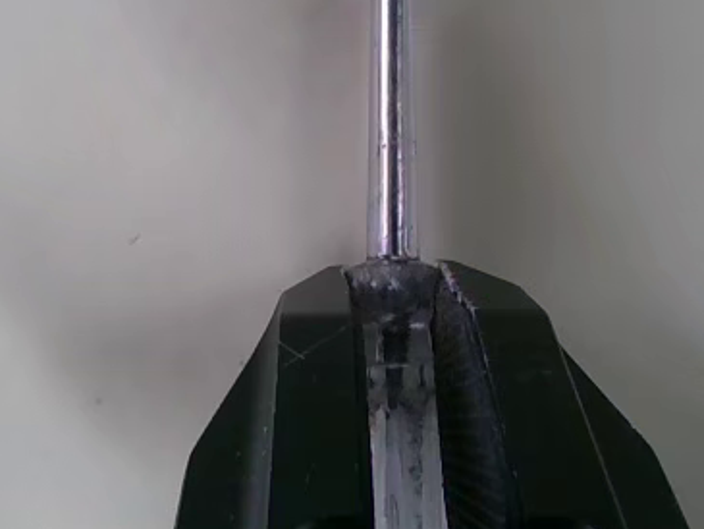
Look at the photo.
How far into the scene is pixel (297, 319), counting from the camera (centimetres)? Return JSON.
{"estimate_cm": 7.9}
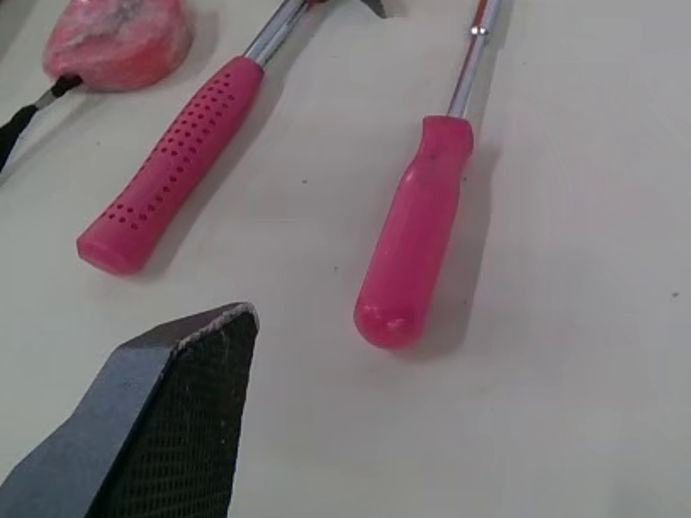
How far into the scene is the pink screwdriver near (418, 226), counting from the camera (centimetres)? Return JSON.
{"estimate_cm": 20.5}
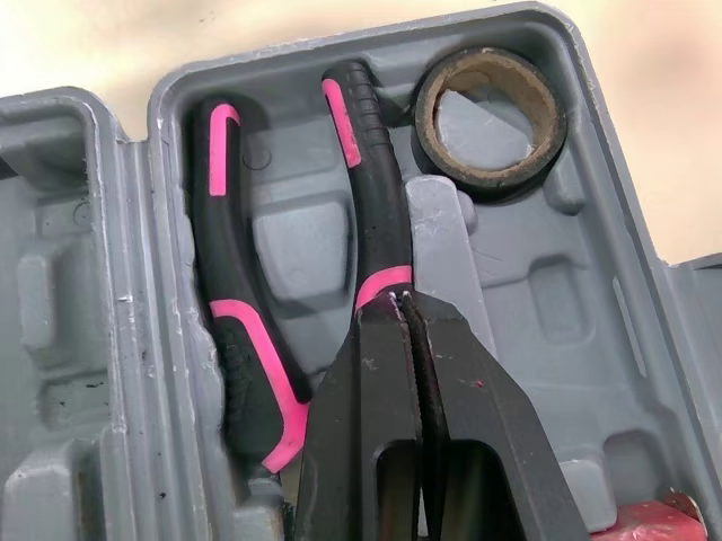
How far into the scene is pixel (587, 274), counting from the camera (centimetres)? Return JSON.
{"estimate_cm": 11.6}
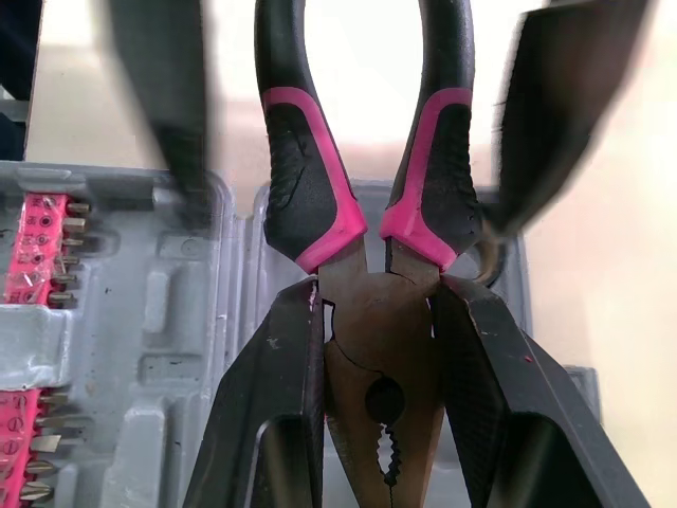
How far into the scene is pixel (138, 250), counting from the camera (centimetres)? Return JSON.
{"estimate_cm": 18.2}
